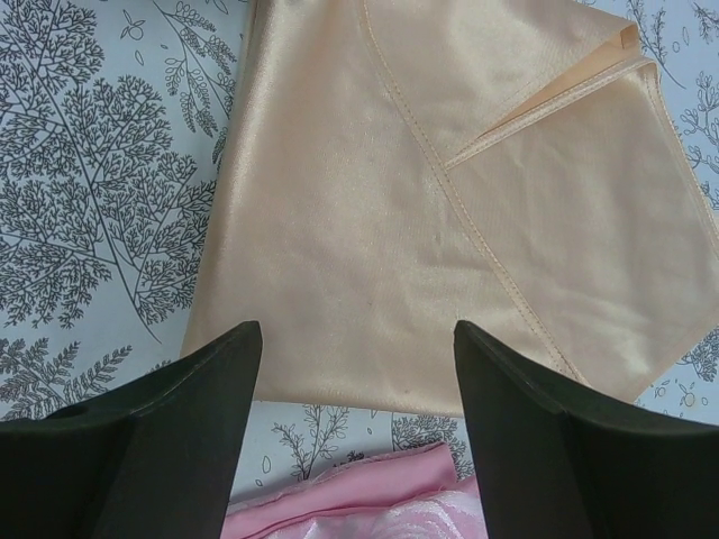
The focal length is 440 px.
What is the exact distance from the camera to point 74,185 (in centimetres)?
18.7

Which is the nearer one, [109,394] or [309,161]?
[109,394]

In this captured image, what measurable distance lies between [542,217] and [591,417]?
7.89 inches

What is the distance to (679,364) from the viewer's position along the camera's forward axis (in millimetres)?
288

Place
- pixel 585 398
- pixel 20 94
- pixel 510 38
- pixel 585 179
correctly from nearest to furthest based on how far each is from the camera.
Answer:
pixel 585 398 < pixel 20 94 < pixel 510 38 < pixel 585 179

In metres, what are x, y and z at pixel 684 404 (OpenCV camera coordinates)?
(0.216, 0.087, 0.290)

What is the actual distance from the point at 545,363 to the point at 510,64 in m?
0.168

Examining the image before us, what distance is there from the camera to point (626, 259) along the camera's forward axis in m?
0.269

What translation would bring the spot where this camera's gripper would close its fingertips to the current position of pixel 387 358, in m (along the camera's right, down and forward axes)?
(0.015, 0.025, 0.080)

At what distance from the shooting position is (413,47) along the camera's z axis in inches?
9.00

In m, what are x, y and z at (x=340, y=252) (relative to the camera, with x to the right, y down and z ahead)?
(-0.009, -0.011, 0.221)

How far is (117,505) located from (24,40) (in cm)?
20.3

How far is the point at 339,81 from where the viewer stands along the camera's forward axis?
21.8 centimetres

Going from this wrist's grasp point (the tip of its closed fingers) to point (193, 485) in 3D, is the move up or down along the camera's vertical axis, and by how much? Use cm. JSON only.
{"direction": "down", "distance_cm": 2.5}

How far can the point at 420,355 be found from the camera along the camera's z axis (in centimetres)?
23.4

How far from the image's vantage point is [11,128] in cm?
18.0

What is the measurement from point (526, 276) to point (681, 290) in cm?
11.9

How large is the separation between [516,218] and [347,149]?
10.2cm

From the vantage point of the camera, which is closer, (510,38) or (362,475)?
(362,475)

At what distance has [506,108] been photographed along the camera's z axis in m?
0.237

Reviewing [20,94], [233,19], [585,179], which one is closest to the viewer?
[20,94]

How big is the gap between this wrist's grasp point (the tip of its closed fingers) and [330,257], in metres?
0.077

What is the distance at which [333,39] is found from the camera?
0.217 m

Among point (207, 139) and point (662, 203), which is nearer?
point (207, 139)

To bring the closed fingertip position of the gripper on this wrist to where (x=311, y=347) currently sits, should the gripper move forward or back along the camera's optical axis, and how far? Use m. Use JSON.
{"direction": "forward", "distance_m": 0.069}

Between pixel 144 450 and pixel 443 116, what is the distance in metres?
0.212

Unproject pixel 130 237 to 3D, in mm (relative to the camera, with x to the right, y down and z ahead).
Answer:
(-101, -16, 194)
